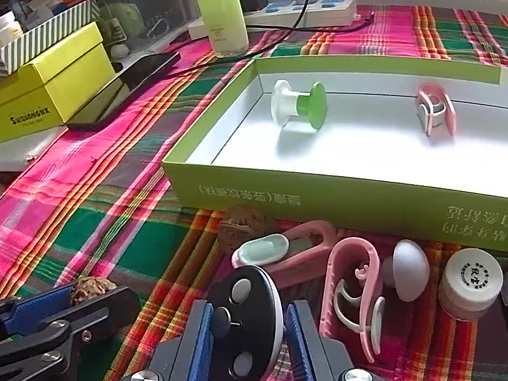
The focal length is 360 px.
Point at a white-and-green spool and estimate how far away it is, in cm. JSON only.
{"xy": [298, 106], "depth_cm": 23.6}
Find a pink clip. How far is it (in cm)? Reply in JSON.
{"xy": [435, 109], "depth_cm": 21.1}
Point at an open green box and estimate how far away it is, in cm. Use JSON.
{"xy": [369, 195], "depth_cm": 15.4}
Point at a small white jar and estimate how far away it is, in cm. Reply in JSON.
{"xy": [472, 282], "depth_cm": 12.0}
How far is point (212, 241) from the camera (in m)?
0.198
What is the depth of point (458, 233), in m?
0.145
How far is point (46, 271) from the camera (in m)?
0.220
